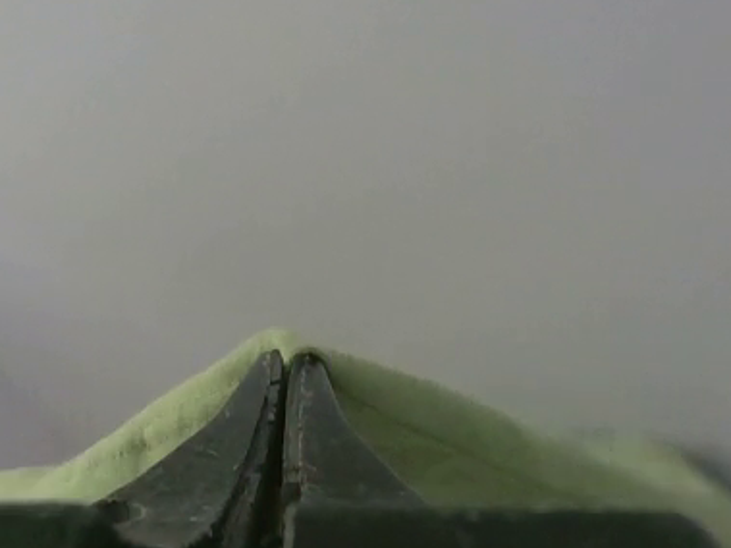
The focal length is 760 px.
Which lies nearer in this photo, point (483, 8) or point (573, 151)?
point (483, 8)

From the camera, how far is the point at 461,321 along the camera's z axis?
0.57 m

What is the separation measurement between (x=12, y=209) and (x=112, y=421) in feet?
1.04

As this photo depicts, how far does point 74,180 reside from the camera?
0.61 meters

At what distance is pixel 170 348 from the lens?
730 millimetres

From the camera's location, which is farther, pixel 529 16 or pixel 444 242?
pixel 444 242

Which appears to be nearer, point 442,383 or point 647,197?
point 647,197

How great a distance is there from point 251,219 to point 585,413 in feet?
0.97

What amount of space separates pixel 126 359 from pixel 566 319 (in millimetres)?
460

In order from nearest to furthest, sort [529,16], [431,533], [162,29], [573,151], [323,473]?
[431,533] → [323,473] → [529,16] → [573,151] → [162,29]

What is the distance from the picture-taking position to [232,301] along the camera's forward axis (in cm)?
64.9

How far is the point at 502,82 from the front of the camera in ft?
1.42

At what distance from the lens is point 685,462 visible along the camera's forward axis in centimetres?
58.5

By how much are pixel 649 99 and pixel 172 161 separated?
0.33 m

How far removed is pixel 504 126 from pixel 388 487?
15.43 inches

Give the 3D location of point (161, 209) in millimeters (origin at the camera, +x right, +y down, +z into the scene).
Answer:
(-165, -52, 601)

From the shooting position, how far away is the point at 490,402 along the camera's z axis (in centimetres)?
61.8

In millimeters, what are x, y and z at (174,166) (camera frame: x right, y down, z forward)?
(-145, -81, 566)

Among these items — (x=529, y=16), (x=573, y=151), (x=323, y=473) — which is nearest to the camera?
(x=323, y=473)

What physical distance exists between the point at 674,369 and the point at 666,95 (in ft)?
0.68

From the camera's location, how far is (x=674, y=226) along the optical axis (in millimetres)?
458

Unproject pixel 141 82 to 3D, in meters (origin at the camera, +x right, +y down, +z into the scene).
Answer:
(-0.156, -0.134, 0.520)

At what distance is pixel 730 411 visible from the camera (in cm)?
53.9
